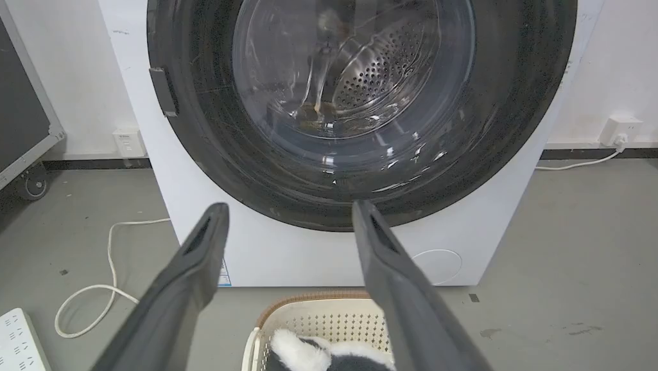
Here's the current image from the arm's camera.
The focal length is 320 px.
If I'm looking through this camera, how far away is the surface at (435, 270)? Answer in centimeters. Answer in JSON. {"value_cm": 65.0}
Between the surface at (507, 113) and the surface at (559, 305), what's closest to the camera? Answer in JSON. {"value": "surface at (507, 113)"}
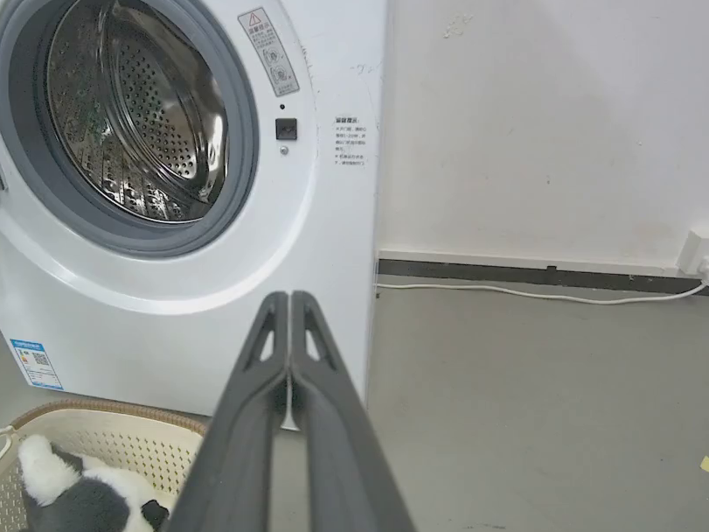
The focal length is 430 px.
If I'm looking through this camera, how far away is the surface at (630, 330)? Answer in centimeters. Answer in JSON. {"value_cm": 96.6}
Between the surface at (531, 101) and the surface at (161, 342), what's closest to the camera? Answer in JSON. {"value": "surface at (161, 342)"}
